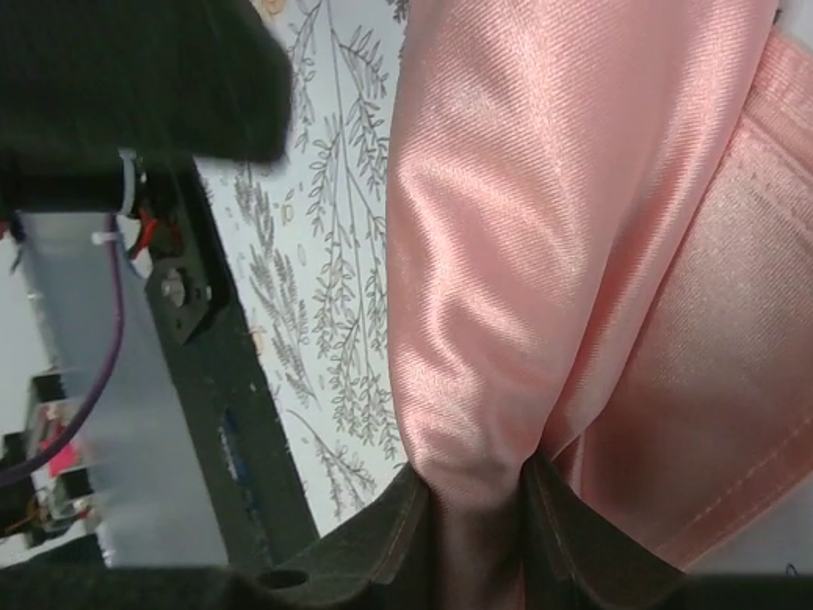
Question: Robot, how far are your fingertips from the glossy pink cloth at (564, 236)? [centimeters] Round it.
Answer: 6 centimetres.

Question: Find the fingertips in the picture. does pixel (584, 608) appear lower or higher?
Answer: Lower.

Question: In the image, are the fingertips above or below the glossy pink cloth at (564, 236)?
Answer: Below.

